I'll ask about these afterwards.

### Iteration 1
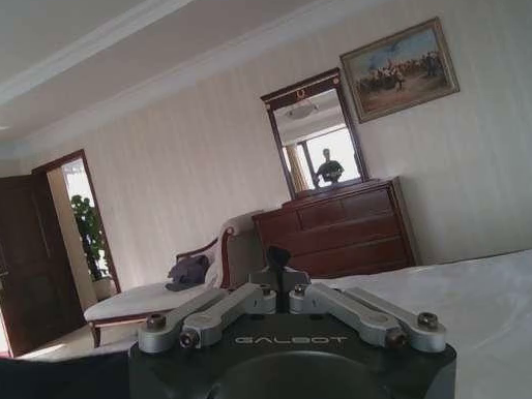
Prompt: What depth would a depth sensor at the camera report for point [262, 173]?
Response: approx. 3.84 m

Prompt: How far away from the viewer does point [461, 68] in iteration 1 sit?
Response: approx. 3.10 m

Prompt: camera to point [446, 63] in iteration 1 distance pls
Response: approx. 3.12 m


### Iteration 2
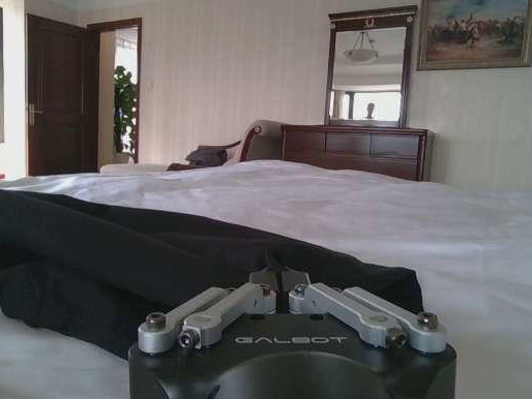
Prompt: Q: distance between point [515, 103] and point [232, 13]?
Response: approx. 2.73 m

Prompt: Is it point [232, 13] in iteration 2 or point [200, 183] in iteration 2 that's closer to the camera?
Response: point [200, 183] in iteration 2

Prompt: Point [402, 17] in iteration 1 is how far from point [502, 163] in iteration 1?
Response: approx. 1.39 m


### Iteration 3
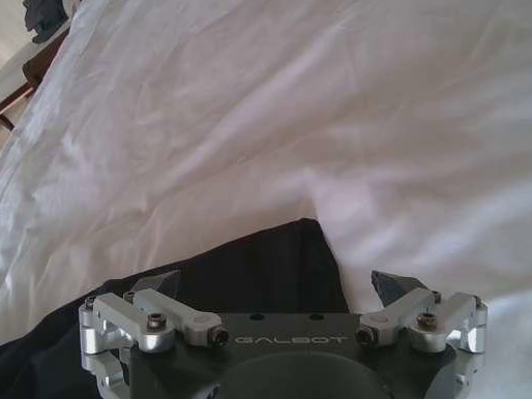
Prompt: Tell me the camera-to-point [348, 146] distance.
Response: approx. 0.32 m


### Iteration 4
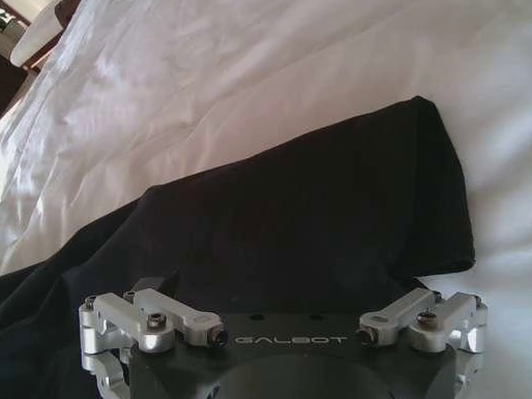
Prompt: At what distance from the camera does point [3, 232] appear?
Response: approx. 0.52 m

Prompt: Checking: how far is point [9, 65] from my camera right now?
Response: approx. 4.56 m

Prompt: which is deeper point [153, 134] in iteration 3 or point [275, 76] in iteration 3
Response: point [153, 134] in iteration 3

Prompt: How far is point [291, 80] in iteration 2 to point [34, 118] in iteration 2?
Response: approx. 3.00 m

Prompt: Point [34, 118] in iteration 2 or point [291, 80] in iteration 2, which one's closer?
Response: point [291, 80] in iteration 2

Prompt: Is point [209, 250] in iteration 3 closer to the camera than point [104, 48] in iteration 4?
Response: yes

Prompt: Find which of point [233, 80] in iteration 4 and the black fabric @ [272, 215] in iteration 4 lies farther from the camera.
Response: point [233, 80] in iteration 4

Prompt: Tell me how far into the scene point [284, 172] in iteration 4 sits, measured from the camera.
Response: approx. 0.24 m

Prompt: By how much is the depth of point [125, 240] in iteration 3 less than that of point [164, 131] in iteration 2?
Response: 4.19 m

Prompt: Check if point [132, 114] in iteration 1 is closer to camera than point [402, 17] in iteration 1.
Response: no

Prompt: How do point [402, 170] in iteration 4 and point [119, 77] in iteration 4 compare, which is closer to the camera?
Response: point [402, 170] in iteration 4

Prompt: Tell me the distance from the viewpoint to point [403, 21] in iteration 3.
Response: approx. 0.36 m

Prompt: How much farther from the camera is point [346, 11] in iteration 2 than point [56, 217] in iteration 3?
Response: 2.97 m

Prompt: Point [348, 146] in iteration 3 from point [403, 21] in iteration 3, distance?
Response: approx. 0.14 m

